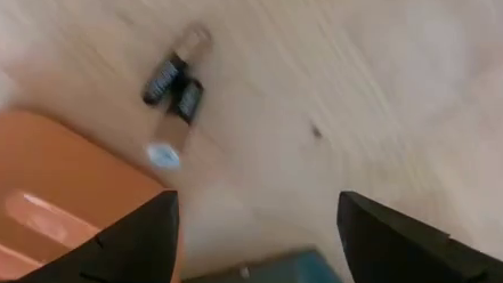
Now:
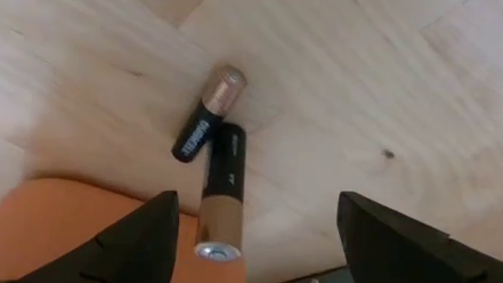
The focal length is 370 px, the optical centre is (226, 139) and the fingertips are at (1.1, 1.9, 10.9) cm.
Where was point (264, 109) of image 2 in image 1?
[222, 70]
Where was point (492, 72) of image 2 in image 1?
[392, 65]
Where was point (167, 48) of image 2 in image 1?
[156, 1]
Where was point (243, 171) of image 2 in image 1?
[195, 125]
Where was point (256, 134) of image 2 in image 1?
[211, 93]
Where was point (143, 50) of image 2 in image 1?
out of view
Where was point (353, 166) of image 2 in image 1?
[289, 141]
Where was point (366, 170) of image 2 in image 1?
[300, 147]
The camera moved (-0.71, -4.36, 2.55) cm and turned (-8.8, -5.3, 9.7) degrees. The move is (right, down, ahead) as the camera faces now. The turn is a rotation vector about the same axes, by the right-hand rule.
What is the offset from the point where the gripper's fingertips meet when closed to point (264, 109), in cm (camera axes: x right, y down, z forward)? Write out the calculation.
In image 1: (222, 70)
Lens distortion: small
Corrected for the turn = (222, 70) rotated by (8.8, 5.3, -9.7) degrees = (240, 8)
Disparity in y = 8 - 109 = -101 px
Pixels from centre = 8 - 139 = -131 px
Depth = (focal length · move down - pixels from centre · move ahead) / disparity = (370 · (-4.36) - (-131) · 2.55) / (-101) = (-1613.2 - (-334.05)) / (-101) = -1279.15 / (-101) = 12.7 cm
Right of the camera = (x - centre x) · depth / focal length = (264 - 226) · 12.7 / 370 = 1.3 cm
Down from the camera = (y - centre y) · depth / focal length = (109 - 139) · 12.7 / 370 = -1.0 cm
Offset = (right, down, depth) - fingertips = (1.3, -1.0, 12.7) - (1.1, 1.9, 10.9) = (0.2, -2.9, 1.8) cm
Between the fingers? no
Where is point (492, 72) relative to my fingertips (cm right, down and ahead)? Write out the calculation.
In image 1: (392, 65)
Lens distortion: small
Corrected for the turn = (392, 65) rotated by (8.8, 5.3, -9.7) degrees = (423, -35)
Disparity in y = -35 - 72 = -107 px
Pixels from centre = -35 - 139 = -174 px
Depth = (focal length · move down - pixels from centre · move ahead) / disparity = (370 · (-4.36) - (-174) · 2.55) / (-107) = (-1613.2 - (-443.7)) / (-107) = -1169.5 / (-107) = 10.9 cm
Right of the camera = (x - centre x) · depth / focal length = (492 - 226) · 10.9 / 370 = 7.8 cm
Down from the camera = (y - centre y) · depth / focal length = (72 - 139) · 10.9 / 370 = -2.0 cm
Offset = (right, down, depth) - fingertips = (7.8, -2.0, 10.9) - (1.1, 1.9, 10.9) = (6.7, -3.9, 0.0) cm
Between the fingers? no
